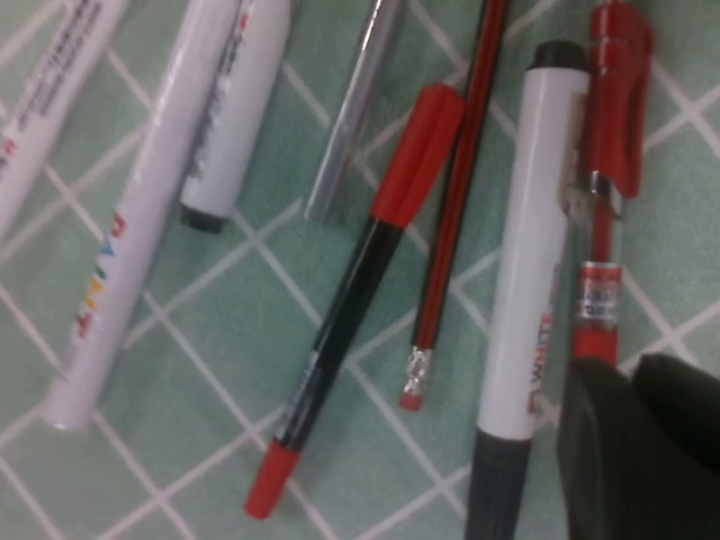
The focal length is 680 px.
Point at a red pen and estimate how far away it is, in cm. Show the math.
Pixel: (621, 34)
Endpoints: (579, 179), (639, 185)
Apparent span = √((639 − 579)² + (185 − 179)²) = 60 px
Real span ≈ 1.7 cm
Distance from the camera = focal length × real span ÷ apparent span = 680 × 1.7 ÷ 60 = 19.3 cm
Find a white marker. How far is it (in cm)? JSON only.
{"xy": [131, 242], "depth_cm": 20.4}
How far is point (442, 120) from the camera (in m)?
0.19
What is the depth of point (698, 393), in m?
0.10
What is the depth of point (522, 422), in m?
0.20
